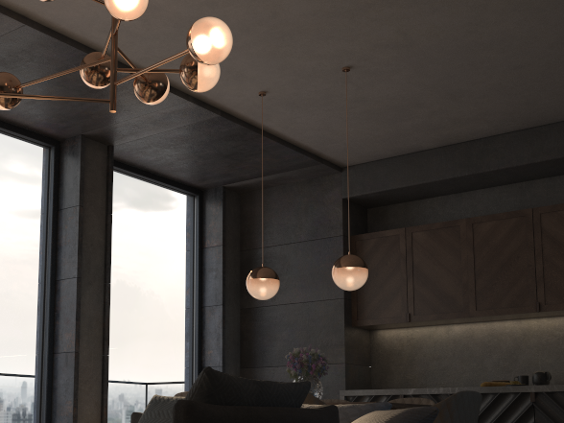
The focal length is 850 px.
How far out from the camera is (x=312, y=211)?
27.1 ft

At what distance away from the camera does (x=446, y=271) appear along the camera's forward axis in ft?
24.7

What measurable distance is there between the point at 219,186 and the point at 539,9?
4007mm

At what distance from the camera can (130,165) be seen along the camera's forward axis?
7826mm

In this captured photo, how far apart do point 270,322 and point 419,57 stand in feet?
11.0

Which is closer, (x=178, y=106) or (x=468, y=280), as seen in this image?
(x=178, y=106)

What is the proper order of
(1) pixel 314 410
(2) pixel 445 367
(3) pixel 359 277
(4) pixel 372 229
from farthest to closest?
1. (4) pixel 372 229
2. (2) pixel 445 367
3. (3) pixel 359 277
4. (1) pixel 314 410

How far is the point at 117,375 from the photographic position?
23.9 feet

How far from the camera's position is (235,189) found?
866 cm

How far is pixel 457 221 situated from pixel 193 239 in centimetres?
258

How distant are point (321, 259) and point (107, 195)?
2.16m

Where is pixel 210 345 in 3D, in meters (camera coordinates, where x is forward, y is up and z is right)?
(8.20, -1.31, -0.70)

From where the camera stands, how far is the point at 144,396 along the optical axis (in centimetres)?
753

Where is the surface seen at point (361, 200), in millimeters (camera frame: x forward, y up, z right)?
(8208, 91, 745)

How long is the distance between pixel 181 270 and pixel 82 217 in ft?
5.35

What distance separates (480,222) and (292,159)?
1.72m

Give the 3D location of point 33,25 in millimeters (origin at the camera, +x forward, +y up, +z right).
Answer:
(5179, 1128, -1513)

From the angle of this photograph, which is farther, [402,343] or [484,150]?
[402,343]

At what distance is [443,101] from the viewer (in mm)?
6631

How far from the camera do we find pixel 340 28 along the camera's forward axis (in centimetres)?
543

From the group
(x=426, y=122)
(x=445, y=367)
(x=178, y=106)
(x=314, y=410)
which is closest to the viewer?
(x=314, y=410)

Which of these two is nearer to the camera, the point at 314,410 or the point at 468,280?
the point at 314,410

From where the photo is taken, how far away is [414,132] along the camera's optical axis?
287 inches
